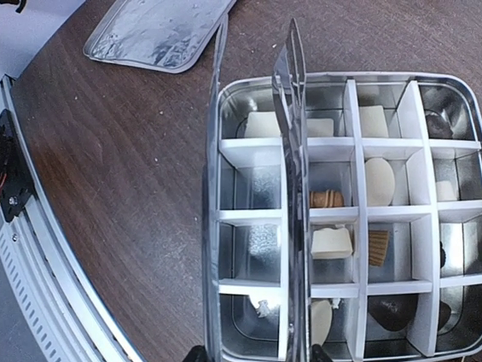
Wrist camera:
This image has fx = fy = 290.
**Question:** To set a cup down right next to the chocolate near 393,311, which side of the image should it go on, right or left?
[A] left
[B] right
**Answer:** B

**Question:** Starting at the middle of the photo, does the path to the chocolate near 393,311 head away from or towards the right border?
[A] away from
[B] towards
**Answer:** B

